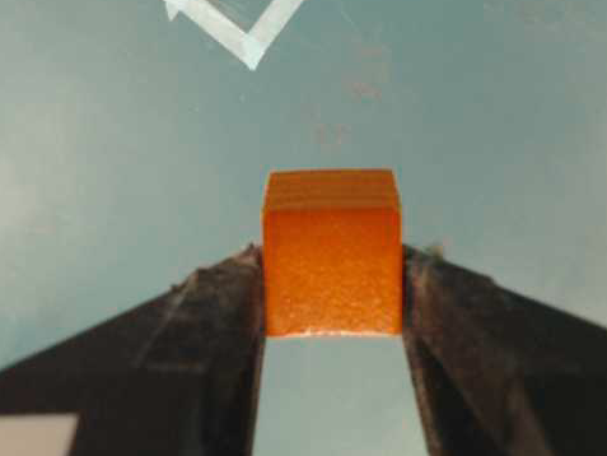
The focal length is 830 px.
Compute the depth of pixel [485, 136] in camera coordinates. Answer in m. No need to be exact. Approximately 0.42 m
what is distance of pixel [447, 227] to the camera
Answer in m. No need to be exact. Approximately 0.44 m
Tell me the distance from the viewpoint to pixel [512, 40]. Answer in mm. Approximately 406 mm
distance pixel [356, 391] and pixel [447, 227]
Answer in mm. Approximately 113 mm
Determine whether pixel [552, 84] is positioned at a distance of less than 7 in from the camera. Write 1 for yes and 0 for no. 0
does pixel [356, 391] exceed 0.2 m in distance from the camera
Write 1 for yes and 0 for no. 1
